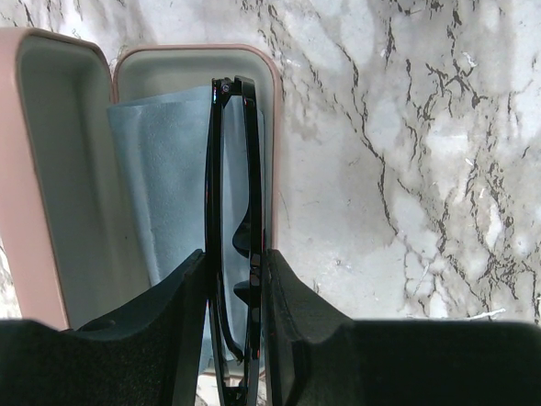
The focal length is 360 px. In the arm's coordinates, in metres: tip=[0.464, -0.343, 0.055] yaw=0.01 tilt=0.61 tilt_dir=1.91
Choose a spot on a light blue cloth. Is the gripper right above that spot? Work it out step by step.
Light blue cloth: pixel (159, 130)
Going straight down, the gripper lands at: (235, 257)
Error right in the picture ≈ -0.039 m
Error up in the picture ≈ 0.049 m
Picture right, in the arm's axes = (cos(yaw), sin(yaw)) = (cos(0.01), sin(0.01)) = (1.000, 0.010)
Picture up, in the arm's axes = (-sin(yaw), cos(yaw)) = (-0.010, 1.000)
Move = error right · picture right + error up · picture up = -0.039 · (1.000, 0.010) + 0.049 · (-0.010, 1.000) = (-0.039, 0.049) m
Goal = tip + move = (0.464, -0.343) + (-0.039, 0.049) = (0.425, -0.294) m
Length of the move = √((-0.039)² + 0.049²) = 0.063 m
Lined up (within 0.02 m)? 0.063 ≥ 0.02, so no
